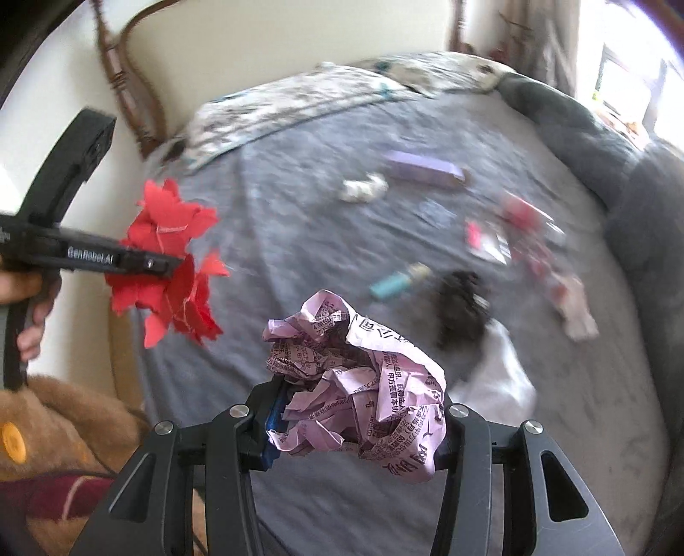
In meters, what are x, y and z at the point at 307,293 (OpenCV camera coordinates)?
(-0.042, 0.001, 0.293)

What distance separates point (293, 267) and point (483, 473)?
292mm

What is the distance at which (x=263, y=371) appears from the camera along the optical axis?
0.25m

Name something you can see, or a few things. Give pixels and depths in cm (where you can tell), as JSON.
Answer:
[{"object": "grey bedspread", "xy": [299, 223], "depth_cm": 35.3}, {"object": "crumpled lilac printed paper", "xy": [359, 385], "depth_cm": 7.5}, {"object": "brown plush", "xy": [64, 431]}, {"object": "teal tube", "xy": [397, 280], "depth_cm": 28.6}, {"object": "lilac box", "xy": [423, 169], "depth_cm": 36.7}, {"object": "patterned pillow", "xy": [299, 102], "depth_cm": 51.4}]

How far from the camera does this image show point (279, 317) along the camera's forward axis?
0.28m

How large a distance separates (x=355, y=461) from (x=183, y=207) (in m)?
0.27

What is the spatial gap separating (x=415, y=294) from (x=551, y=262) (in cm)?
23.1

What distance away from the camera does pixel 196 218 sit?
7.66 inches

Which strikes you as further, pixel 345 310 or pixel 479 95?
pixel 479 95

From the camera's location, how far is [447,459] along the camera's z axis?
0.06 metres

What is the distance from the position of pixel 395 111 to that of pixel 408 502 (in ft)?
2.55

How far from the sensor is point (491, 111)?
0.60 meters

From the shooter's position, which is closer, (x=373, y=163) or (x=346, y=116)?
(x=373, y=163)

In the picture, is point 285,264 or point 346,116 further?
point 346,116

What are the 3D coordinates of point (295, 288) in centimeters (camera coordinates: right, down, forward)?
(-5.6, -0.5, 29.7)

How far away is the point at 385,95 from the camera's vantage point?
0.59m

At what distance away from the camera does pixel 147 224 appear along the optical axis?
0.558 ft

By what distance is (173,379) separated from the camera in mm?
242
